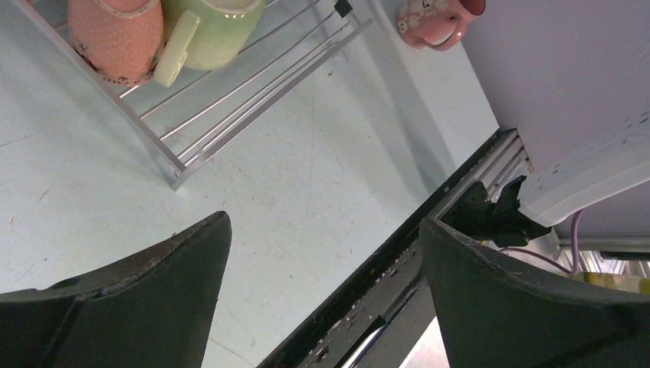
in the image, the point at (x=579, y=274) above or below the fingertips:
below
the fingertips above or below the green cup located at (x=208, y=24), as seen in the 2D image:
below
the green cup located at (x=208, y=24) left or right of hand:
left
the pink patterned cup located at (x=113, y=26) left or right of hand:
left
